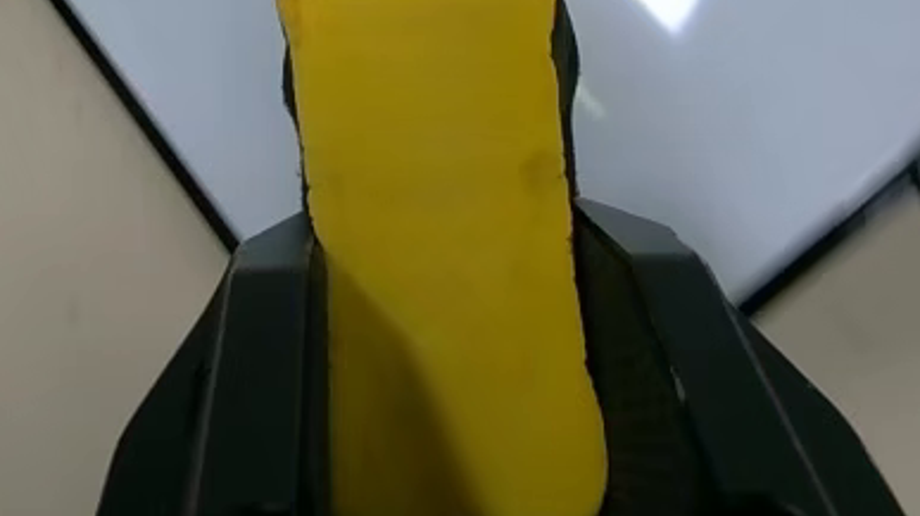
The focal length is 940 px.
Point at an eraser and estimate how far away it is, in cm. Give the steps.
Position in the image: (440, 234)
Opposite edges: (319, 249), (572, 222)
Size in pixels = √((572 - 319)² + (249 - 222)²) = 254 px
True size ≈ 2.4 cm
Depth = focal length × true size / size in pixels = 940 × 2.4 / 254 = 8.9 cm
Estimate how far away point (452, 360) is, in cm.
8.4
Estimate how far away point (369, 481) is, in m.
0.084
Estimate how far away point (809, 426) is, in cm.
6.6
